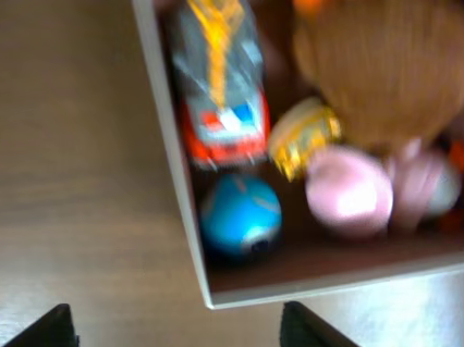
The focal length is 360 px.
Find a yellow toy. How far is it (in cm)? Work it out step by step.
Position in the image: (307, 128)
Edge pixels: (274, 164), (329, 109)
Apparent span = √((329 - 274)² + (164 - 109)²) = 78 px
Real span ≈ 5.0 cm
Distance from the camera = focal length × real span / apparent span = 360 × 5.0 / 78 = 23.1 cm
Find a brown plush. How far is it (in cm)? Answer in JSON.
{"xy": [392, 53], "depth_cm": 18.6}
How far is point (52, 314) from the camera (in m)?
0.085
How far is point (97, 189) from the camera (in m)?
0.299
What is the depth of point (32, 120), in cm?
29.0
